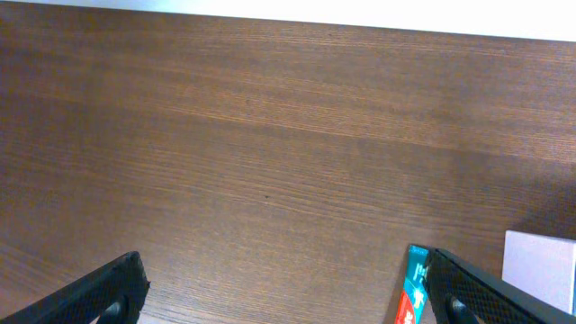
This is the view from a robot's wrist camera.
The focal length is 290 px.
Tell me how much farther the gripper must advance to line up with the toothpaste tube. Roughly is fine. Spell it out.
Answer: Six inches
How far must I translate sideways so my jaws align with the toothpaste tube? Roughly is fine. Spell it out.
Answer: Right six inches
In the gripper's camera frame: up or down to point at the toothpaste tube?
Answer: Down
